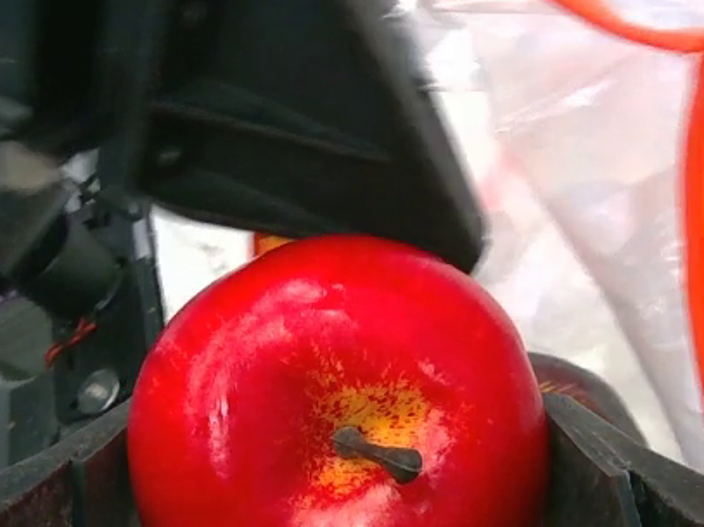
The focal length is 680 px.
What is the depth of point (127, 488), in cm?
12.3
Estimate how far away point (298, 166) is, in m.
0.143
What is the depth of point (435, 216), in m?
0.150
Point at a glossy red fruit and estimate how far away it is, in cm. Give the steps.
Position in the image: (345, 337)
Endpoints: (139, 507), (537, 387)
Apparent size = √((537 − 139)² + (507 − 387)²) = 416 px
Physical size ≈ 7.0 cm
Depth = focal length × physical size ÷ apparent size = 680 × 7.0 ÷ 416 = 11.4 cm
